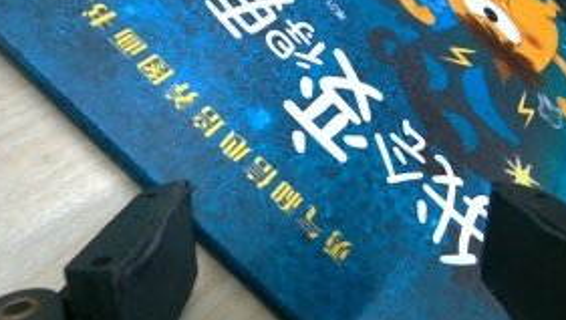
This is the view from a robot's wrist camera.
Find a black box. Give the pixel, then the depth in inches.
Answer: This image doesn't seem to have a black box in it.
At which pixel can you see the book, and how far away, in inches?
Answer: 363,107, 5.9 inches
